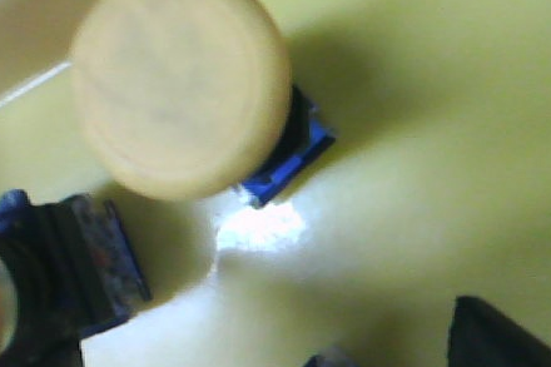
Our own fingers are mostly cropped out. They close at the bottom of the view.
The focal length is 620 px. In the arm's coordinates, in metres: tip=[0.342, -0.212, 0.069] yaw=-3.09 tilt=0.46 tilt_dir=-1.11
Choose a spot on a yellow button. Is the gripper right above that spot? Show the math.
Yellow button: pixel (183, 65)
Spot straight below the gripper: (316, 309)
Gap right in the image ~ -0.010 m
Gap up in the image ~ 0.052 m
Image right, in the arm's axes = (cos(yaw), sin(yaw)) = (cos(-3.09), sin(-3.09)) = (-0.999, -0.052)
Image up, in the arm's axes = (-sin(yaw), cos(yaw)) = (0.052, -0.999)
Move = gap right * image right + gap up * image up = -0.010 * (-0.999, -0.052) + 0.052 * (0.052, -0.999) = (0.013, -0.051) m
Target = tip + move = (0.342, -0.212) + (0.013, -0.051) = (0.355, -0.263) m
Length of the move = sqrt(0.013**2 + (-0.051)**2) = 0.053 m
Lined up (within 0.02 m)? 0.053 >= 0.02, so no
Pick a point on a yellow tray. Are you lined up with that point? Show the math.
Yellow tray: pixel (475, 40)
Spot straight below the gripper: (316, 309)
Gap right in the image ~ 0.046 m
Gap up in the image ~ 0.072 m
Image right, in the arm's axes = (cos(yaw), sin(yaw)) = (cos(-3.09), sin(-3.09)) = (-0.999, -0.052)
Image up, in the arm's axes = (-sin(yaw), cos(yaw)) = (0.052, -0.999)
Move = gap right * image right + gap up * image up = 0.046 * (-0.999, -0.052) + 0.072 * (0.052, -0.999) = (-0.042, -0.074) m
Target = tip + move = (0.342, -0.212) + (-0.042, -0.074) = (0.300, -0.286) m
Length of the move = sqrt((-0.042)**2 + (-0.074)**2) = 0.085 m
Lined up (within 0.02 m)? 0.085 >= 0.02, so no
